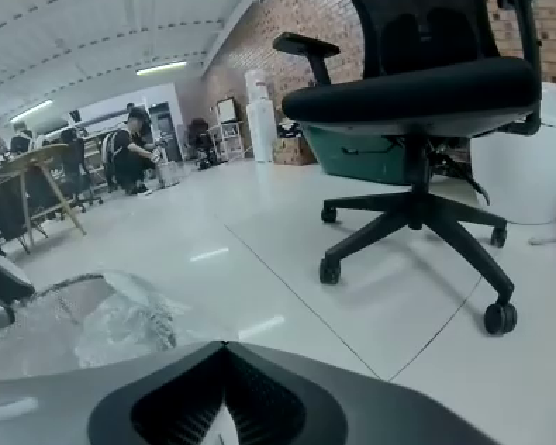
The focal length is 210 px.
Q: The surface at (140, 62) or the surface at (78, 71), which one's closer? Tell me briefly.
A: the surface at (78, 71)
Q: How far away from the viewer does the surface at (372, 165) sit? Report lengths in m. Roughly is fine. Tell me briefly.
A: That's 1.4 m.
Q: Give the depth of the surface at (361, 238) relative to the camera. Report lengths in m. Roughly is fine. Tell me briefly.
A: Depth: 0.5 m.
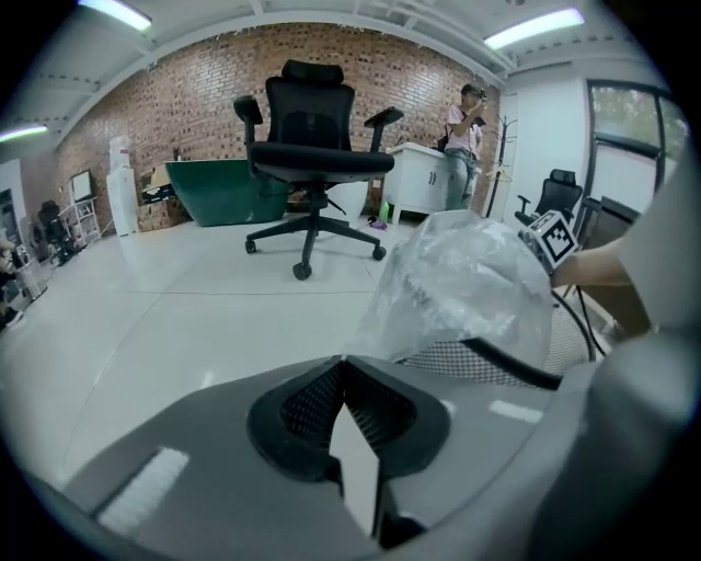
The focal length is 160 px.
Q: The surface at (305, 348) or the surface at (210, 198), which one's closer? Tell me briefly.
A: the surface at (305, 348)
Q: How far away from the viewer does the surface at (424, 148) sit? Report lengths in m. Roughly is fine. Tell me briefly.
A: That's 1.2 m.
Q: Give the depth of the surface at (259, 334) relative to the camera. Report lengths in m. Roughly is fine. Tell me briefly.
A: Depth: 0.4 m.
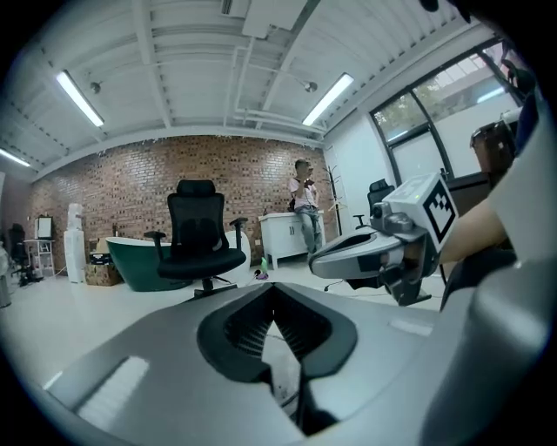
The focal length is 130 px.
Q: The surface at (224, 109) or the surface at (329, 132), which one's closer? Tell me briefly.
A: the surface at (224, 109)
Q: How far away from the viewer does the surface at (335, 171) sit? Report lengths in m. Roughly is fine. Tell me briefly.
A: That's 2.8 m.
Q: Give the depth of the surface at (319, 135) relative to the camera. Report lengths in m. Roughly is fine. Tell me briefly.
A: Depth: 2.8 m.
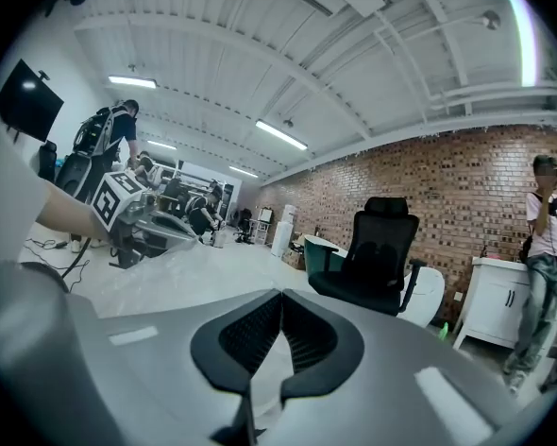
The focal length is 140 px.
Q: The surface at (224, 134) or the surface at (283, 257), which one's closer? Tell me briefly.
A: the surface at (283, 257)
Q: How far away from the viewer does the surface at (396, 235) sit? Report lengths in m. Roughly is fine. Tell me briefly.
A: That's 0.8 m.
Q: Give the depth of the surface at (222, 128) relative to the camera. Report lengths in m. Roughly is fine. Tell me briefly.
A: Depth: 3.4 m.
